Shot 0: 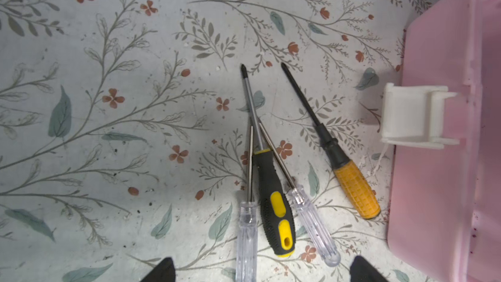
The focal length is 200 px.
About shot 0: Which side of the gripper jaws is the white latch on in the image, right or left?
right
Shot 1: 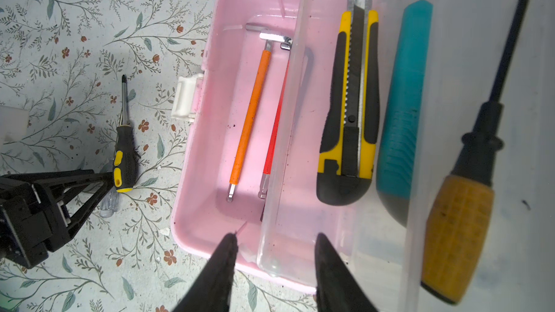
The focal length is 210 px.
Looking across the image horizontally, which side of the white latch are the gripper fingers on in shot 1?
right
